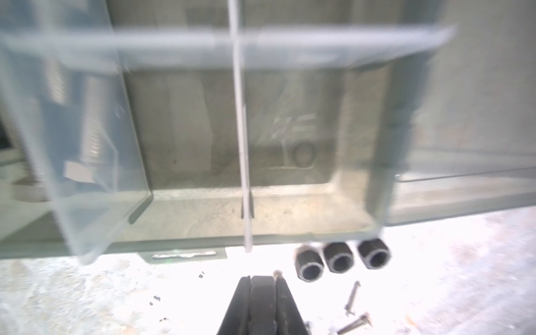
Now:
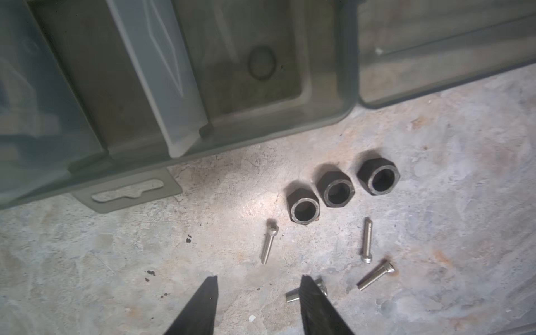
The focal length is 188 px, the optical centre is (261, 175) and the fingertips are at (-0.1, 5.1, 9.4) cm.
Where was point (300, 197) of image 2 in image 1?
[310, 260]
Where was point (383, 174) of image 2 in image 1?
[379, 255]
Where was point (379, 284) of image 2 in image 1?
out of view
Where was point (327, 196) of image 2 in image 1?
[332, 264]
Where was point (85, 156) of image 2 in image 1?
[138, 202]
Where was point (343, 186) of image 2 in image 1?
[346, 259]
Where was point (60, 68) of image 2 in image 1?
[133, 124]
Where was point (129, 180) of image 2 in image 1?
[190, 249]
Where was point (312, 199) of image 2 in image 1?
[319, 264]
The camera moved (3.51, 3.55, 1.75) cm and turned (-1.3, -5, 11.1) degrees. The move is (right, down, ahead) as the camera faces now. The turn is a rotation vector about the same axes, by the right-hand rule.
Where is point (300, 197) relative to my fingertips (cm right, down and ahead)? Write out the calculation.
Same point in image 1: (310, 260)
Lens distortion: small, but non-square pixels can throw off triangulation
Depth by eye ≈ 12.8 cm
Right of the camera = (x − centre x) × depth ÷ focal length = (300 − 261) × 12.8 ÷ 188 = 2.7 cm
Down from the camera = (y − centre y) × depth ÷ focal length = (197 − 175) × 12.8 ÷ 188 = 1.5 cm
Offset = (right, down, depth) − fingertips = (2.7, 1.5, 12.8) − (-0.1, 5.1, 9.4) = (2.8, -3.6, 3.4) cm
Would the fingertips close on that exact spot? no
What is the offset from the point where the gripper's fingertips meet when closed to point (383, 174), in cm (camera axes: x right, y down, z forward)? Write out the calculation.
Same point in image 1: (379, 255)
Lens distortion: small, but non-square pixels can throw off triangulation
Depth by eye ≈ 12.5 cm
Right of the camera = (x − centre x) × depth ÷ focal length = (383 − 261) × 12.5 ÷ 188 = 8.1 cm
Down from the camera = (y − centre y) × depth ÷ focal length = (174 − 175) × 12.5 ÷ 188 = -0.1 cm
Offset = (right, down, depth) − fingertips = (8.1, -0.1, 12.5) − (-0.1, 5.1, 9.4) = (8.2, -5.2, 3.1) cm
Would the fingertips close on that exact spot? no
